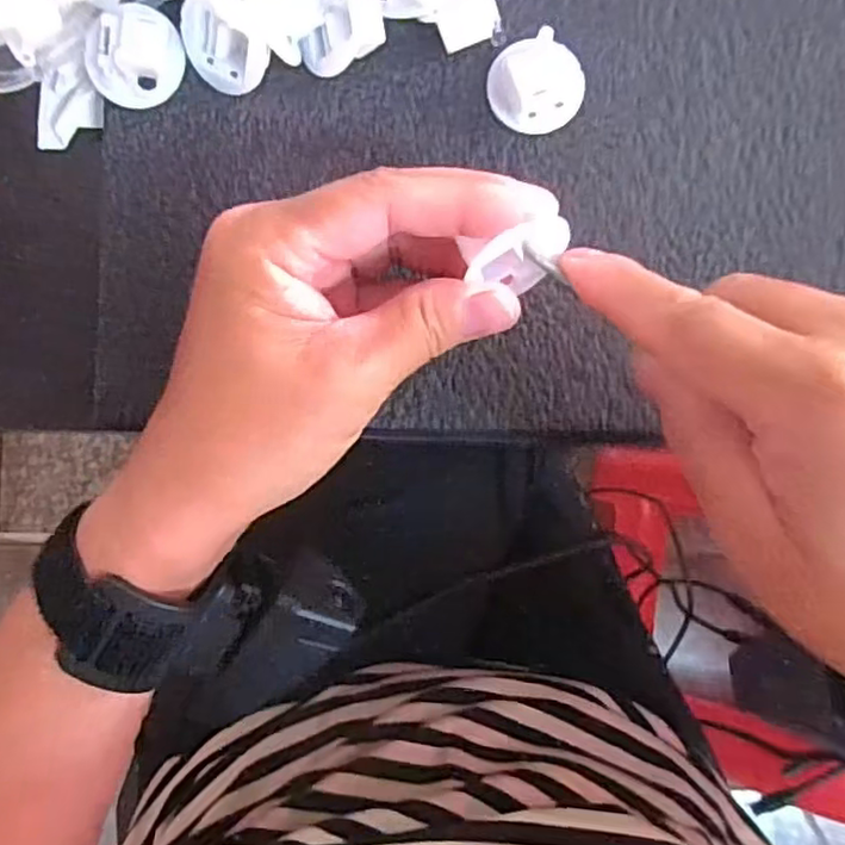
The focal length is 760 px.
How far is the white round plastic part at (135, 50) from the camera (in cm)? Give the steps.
Endpoints: (135, 3), (135, 111)
Physical size ≈ 3.7 cm
Size in pixels = 111 - 3 = 108 px
Depth = focal length · physical size / size in pixels = 760 · 3.7 / 108 = 26.0 cm
